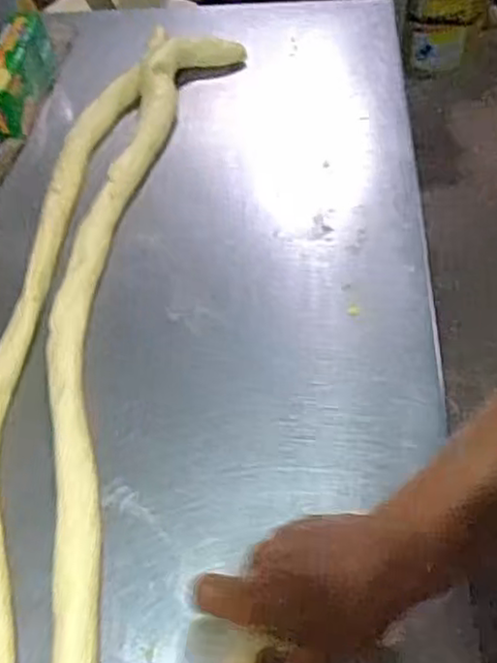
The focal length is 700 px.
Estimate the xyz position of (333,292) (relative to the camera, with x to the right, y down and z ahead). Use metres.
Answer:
(0.085, -0.039, 0.711)

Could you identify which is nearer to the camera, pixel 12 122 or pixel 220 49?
pixel 12 122

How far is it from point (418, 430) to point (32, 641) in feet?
1.17

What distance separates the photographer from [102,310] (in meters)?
0.71

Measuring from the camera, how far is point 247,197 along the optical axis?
2.646 feet

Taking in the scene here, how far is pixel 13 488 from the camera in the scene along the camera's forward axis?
0.56 m

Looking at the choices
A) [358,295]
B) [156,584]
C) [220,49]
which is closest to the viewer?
[156,584]

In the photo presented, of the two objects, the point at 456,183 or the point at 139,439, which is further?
the point at 456,183

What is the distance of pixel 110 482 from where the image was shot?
59.0 cm

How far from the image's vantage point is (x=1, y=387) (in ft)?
2.07

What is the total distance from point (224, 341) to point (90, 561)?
0.24 m

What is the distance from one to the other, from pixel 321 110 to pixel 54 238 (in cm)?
38.0

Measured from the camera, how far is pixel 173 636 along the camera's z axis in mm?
515

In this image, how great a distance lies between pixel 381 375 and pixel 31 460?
1.045 feet

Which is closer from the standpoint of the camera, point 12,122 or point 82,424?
point 82,424

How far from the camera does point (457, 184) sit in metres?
2.11

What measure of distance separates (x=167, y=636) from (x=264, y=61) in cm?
74.0

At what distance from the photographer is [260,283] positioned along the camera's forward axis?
725 mm

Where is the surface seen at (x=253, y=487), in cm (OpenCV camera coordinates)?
(0.4, 13.1, 58.3)

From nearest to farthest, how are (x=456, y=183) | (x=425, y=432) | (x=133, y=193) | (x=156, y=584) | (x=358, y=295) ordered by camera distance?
(x=156, y=584) < (x=425, y=432) < (x=358, y=295) < (x=133, y=193) < (x=456, y=183)

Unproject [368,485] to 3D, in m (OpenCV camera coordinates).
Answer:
(0.100, 0.128, 0.578)

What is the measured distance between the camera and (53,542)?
1.842 feet

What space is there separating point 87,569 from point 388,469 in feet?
0.84
